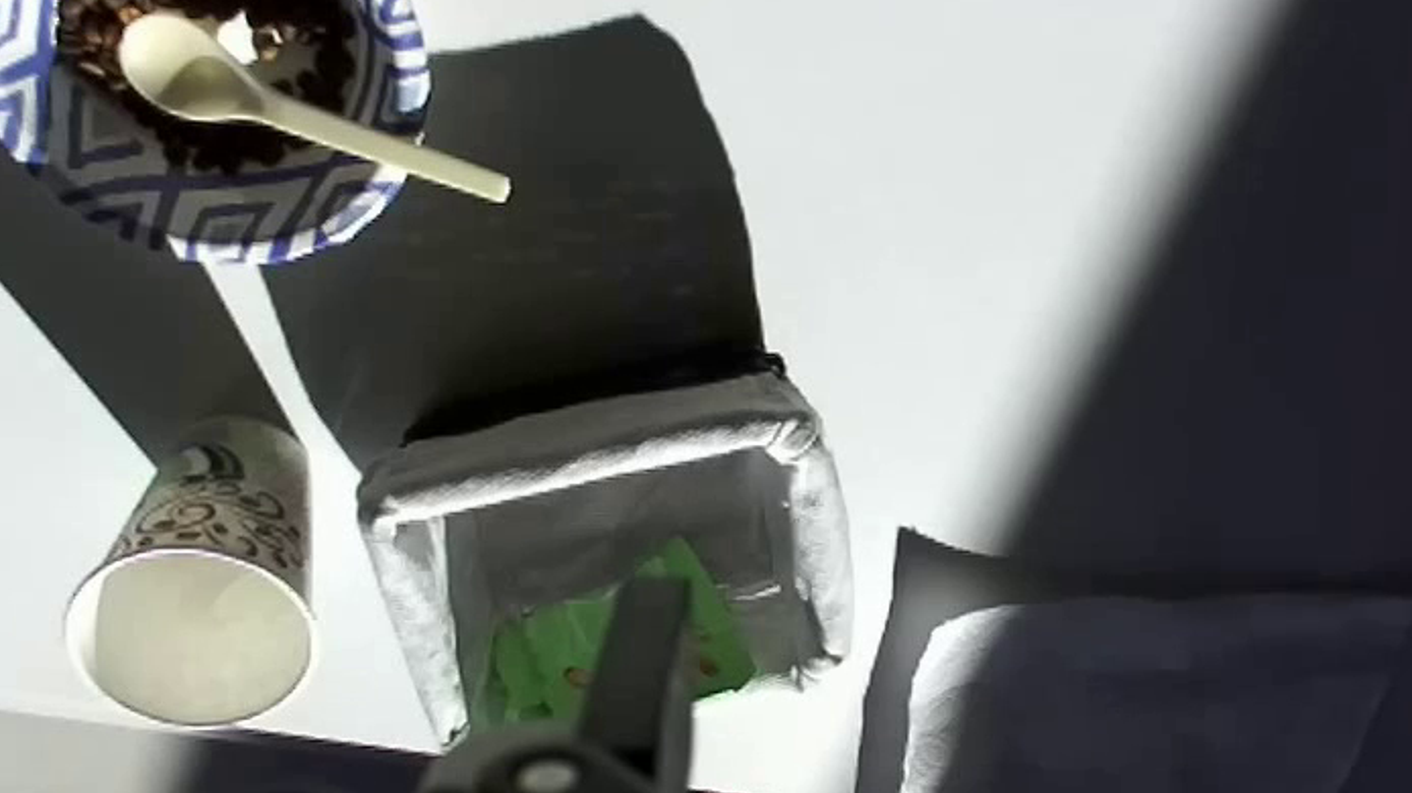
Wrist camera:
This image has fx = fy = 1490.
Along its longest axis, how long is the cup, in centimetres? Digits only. 11.7
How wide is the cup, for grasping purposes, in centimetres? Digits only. 8.0
